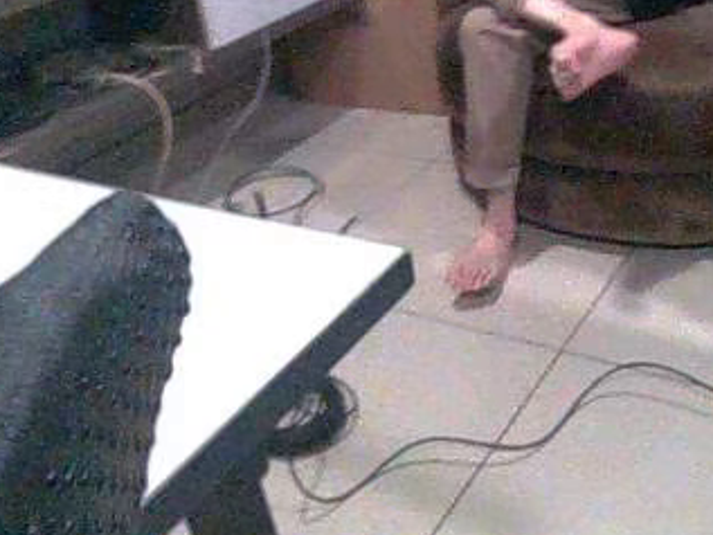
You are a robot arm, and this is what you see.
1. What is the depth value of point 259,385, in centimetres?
about 31.8 centimetres
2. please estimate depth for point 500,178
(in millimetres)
about 1455 millimetres
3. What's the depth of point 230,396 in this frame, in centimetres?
about 31.3 centimetres
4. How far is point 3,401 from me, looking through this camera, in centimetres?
about 6.7 centimetres
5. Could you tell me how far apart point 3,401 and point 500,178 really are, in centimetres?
about 141.9 centimetres
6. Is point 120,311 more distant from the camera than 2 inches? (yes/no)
yes
